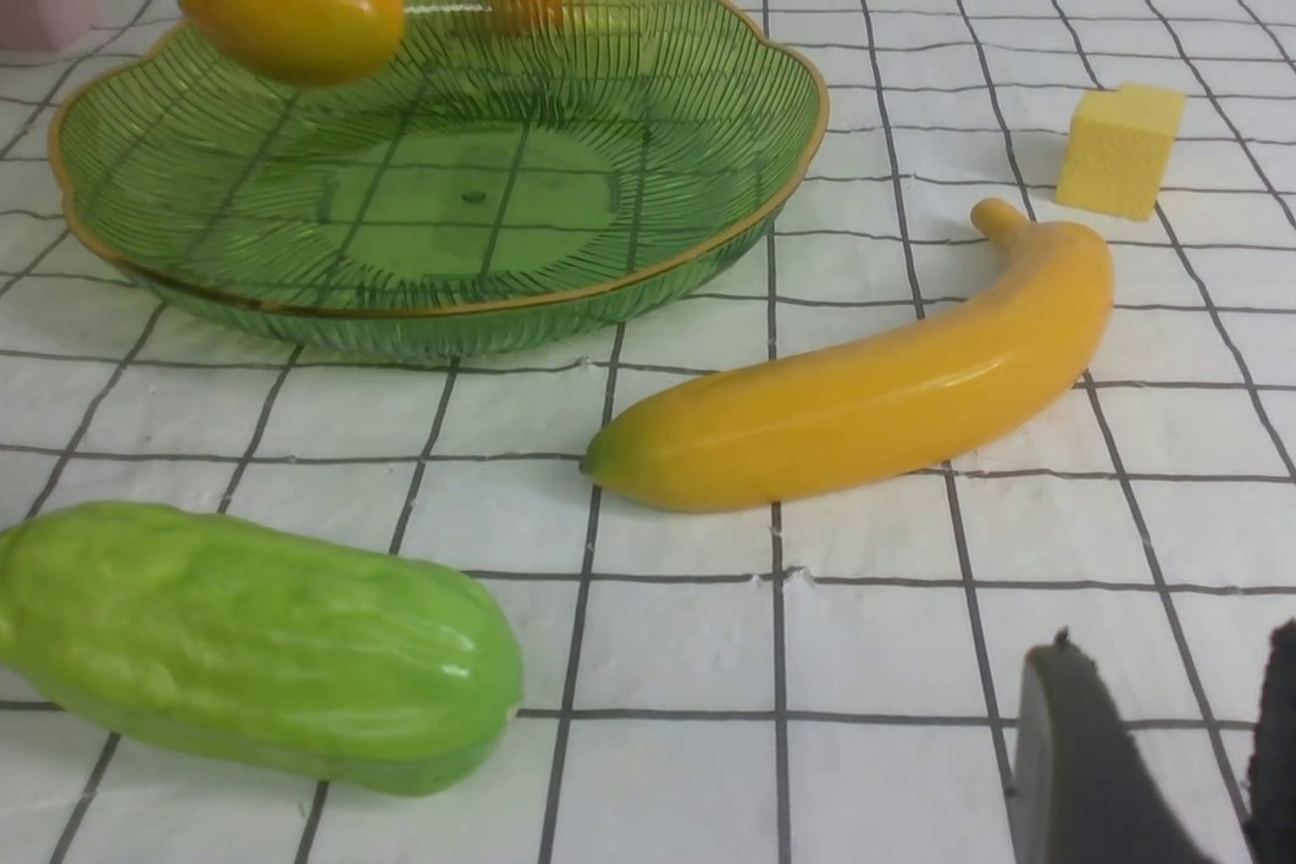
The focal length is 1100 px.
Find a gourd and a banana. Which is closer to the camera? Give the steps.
Gourd: pixel (248, 641), depth ≈ 21.0 cm
Banana: pixel (870, 391), depth ≈ 28.9 cm
Depths: 21.0 < 28.9
Closer to the camera: gourd
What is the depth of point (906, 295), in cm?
37.5
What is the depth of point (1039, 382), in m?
0.308
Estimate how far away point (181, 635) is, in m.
0.211
